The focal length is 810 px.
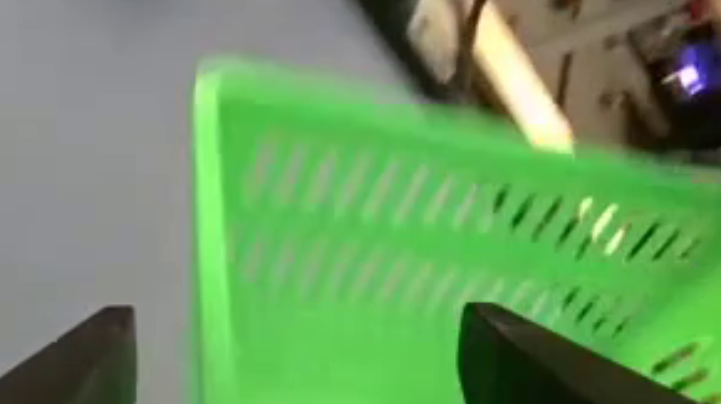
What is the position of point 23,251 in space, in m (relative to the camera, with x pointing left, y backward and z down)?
(0.126, -0.285, 0.019)

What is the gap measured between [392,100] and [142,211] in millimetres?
236

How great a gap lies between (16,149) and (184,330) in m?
0.105

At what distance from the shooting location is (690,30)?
3.644 metres

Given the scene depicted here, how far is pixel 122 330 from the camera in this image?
0.092 meters

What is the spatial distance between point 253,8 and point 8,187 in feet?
0.650

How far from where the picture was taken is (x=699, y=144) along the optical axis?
12.196 feet

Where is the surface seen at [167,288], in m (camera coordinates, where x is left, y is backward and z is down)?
(0.083, -0.338, 0.037)

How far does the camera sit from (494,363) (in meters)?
0.099

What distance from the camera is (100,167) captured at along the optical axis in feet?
1.069

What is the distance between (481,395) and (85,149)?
257 millimetres

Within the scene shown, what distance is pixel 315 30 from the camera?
1.586 ft

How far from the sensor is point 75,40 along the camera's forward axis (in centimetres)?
33.2

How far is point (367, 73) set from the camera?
51.7 cm

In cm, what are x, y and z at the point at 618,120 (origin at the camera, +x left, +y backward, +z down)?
(-106.5, -363.6, -34.6)

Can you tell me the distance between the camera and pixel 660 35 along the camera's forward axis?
12.040 ft
